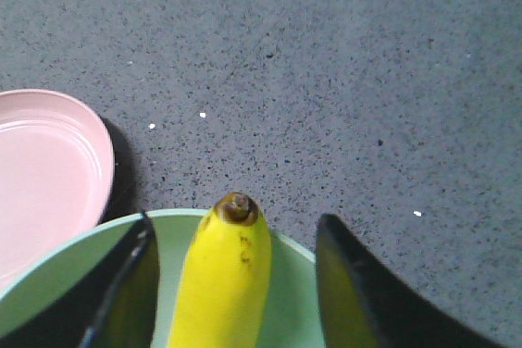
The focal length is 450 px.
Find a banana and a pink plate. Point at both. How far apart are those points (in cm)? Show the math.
Banana: pixel (227, 268), depth ≈ 18.0 cm
Pink plate: pixel (23, 162), depth ≈ 36.6 cm
Difference in the image plane ≈ 16.7 cm
Depth difference = 36.6 − 18.0 = 18.6 cm
Straight-line distance = √(difference in the image plane² + depth difference²) = √(16.7² + 18.6²) = 25.0 cm
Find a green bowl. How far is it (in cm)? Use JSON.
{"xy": [291, 333], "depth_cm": 21.7}
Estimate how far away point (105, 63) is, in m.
0.439
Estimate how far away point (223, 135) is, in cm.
36.5
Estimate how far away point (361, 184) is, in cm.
32.2
